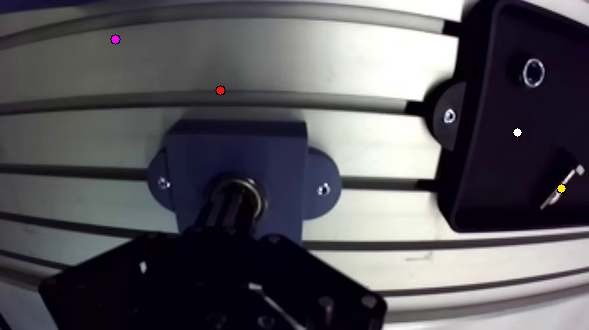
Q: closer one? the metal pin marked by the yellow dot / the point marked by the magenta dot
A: the point marked by the magenta dot
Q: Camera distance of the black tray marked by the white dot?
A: 184 millimeters
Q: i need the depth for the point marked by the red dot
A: 180 millimeters
